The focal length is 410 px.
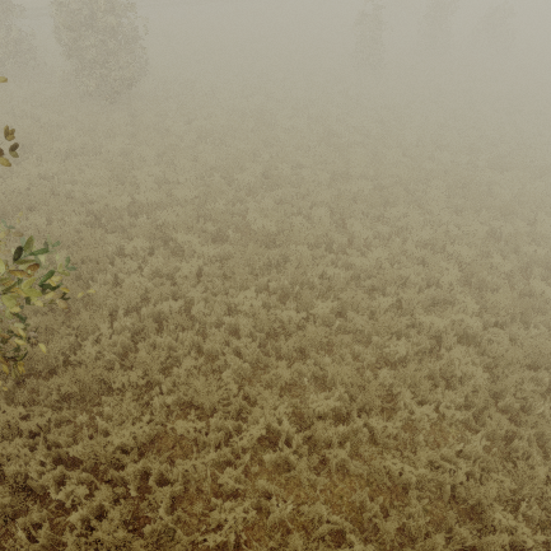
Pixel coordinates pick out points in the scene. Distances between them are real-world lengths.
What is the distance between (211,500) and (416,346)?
4.71m

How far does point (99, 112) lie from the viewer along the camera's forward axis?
15.7 metres

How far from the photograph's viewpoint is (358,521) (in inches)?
217

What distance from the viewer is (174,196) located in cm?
1112

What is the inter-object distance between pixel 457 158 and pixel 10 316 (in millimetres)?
14096

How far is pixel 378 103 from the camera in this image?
18.5 meters

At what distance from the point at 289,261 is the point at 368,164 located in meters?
5.95

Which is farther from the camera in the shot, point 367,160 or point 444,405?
point 367,160

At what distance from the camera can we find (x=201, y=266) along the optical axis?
9325 millimetres

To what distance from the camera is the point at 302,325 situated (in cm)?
834

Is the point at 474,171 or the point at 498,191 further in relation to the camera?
the point at 474,171

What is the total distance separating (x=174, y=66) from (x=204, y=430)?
18608 millimetres

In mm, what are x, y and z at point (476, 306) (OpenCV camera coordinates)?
(4212, 649, 8181)

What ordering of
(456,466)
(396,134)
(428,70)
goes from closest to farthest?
1. (456,466)
2. (396,134)
3. (428,70)

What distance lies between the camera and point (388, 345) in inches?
302

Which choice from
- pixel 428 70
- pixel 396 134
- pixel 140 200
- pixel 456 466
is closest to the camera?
pixel 456 466

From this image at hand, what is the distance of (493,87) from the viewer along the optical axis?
2131 centimetres

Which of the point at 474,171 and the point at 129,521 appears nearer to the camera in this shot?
the point at 129,521

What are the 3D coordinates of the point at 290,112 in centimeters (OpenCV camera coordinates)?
(67, -647, 1658)

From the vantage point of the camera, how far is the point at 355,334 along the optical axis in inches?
323

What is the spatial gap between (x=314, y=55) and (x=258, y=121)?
10.4 meters
